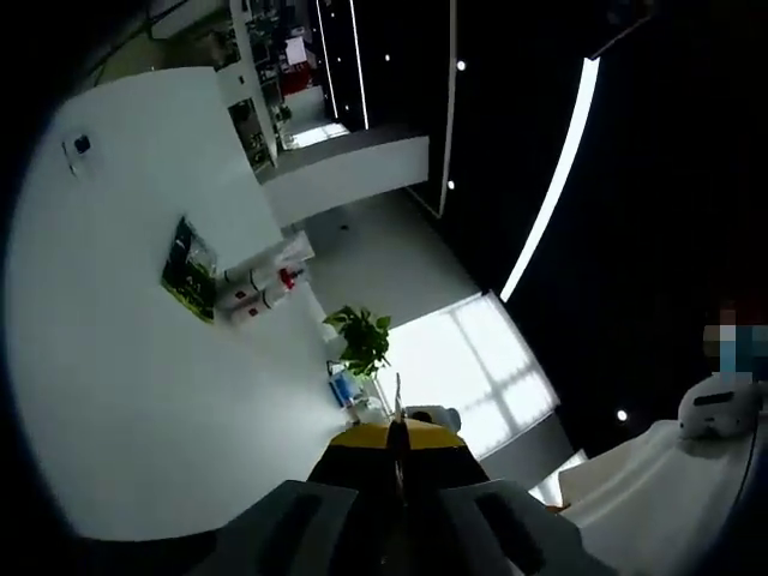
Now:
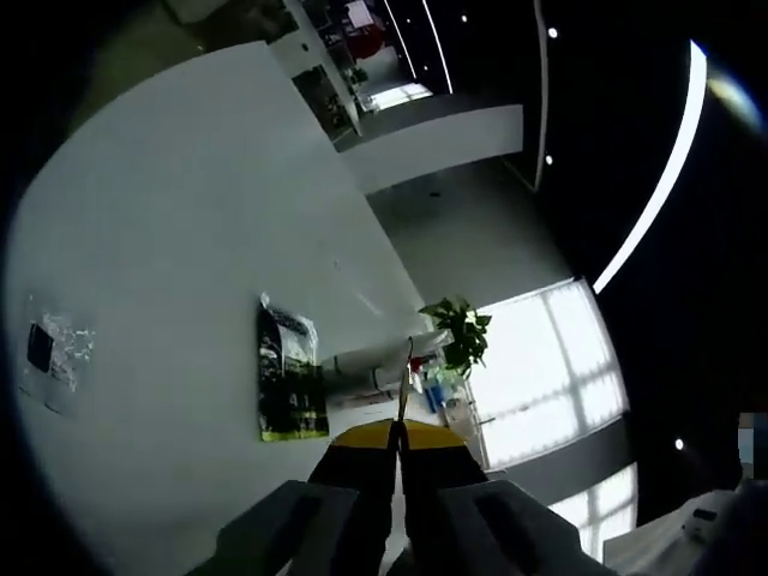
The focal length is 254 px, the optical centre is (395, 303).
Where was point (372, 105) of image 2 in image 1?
[293, 143]
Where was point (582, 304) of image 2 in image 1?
[493, 315]
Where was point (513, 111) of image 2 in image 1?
[420, 142]
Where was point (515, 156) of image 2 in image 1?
[421, 186]
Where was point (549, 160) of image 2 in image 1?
[451, 185]
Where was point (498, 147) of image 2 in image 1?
[406, 177]
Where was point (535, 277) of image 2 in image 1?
[443, 295]
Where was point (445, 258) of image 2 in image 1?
[354, 286]
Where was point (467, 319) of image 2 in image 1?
[368, 323]
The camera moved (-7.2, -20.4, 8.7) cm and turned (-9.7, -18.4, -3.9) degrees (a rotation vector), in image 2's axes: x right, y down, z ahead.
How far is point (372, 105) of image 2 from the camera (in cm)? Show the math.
Same point in image 1: (293, 143)
Lens distortion: too large to triangulate
Estimated depth: about 406.7 cm
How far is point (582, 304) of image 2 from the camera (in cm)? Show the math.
Same point in image 1: (493, 315)
Lens distortion: too large to triangulate
Estimated depth: about 227.1 cm
